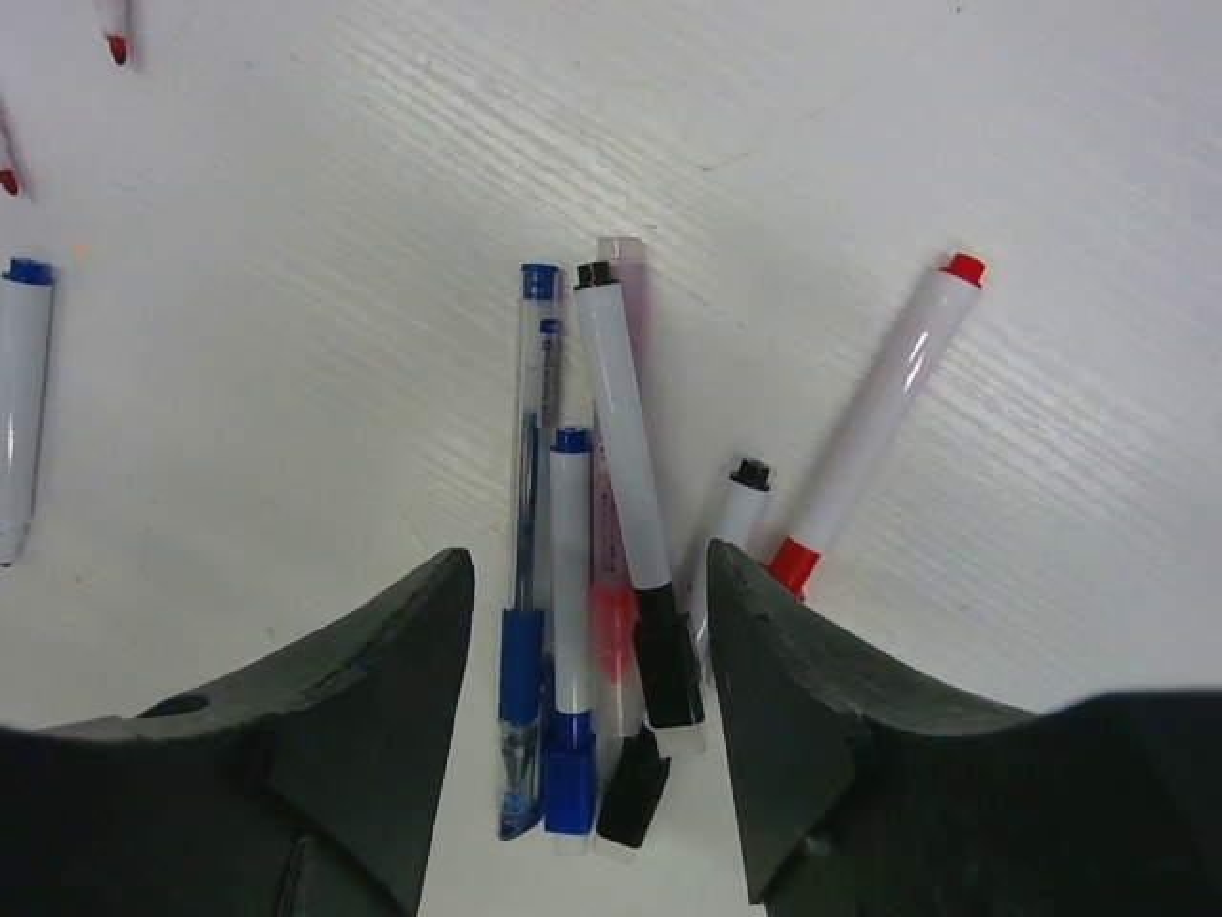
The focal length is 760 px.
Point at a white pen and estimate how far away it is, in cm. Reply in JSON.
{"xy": [27, 287], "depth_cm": 18.6}
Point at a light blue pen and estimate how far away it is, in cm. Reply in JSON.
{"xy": [524, 619], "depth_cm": 18.5}
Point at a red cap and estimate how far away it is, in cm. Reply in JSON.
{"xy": [969, 268], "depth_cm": 15.8}
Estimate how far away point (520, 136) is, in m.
0.168
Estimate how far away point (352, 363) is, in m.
0.184
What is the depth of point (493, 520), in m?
0.189
